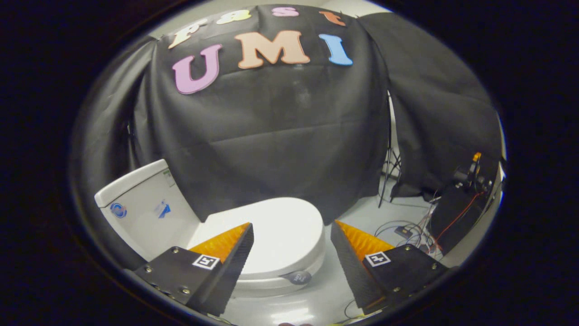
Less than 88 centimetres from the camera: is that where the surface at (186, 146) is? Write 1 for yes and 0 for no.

1

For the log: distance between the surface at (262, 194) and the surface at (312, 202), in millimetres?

Looks like 277 millimetres.

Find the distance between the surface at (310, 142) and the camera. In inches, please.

27.6 inches from the camera.

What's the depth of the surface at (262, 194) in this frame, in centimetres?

73.1 centimetres from the camera.

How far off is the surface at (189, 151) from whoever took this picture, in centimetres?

The camera is 60.0 centimetres from the surface at (189, 151).

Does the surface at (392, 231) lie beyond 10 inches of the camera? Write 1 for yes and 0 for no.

1

